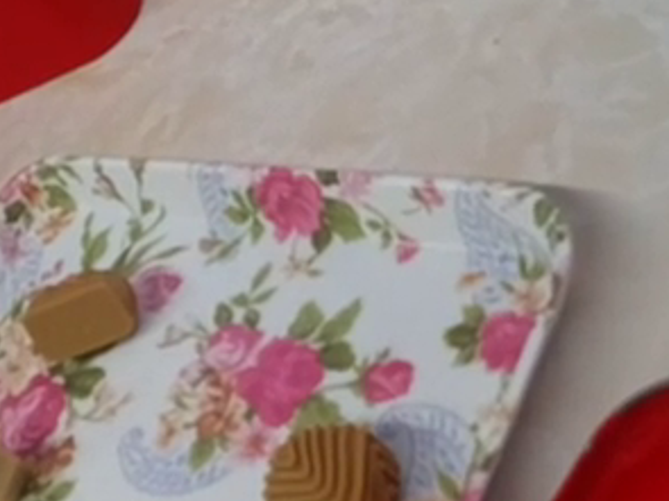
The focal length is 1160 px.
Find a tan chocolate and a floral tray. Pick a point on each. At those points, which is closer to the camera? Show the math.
Tan chocolate: at (332, 486), depth ≈ 23.7 cm
Floral tray: at (327, 295), depth ≈ 29.4 cm
Compare the depths: 23.7 < 29.4
Closer to the camera: tan chocolate
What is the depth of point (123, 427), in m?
0.310
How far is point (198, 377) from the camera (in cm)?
30.4
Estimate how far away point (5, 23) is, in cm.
42.0
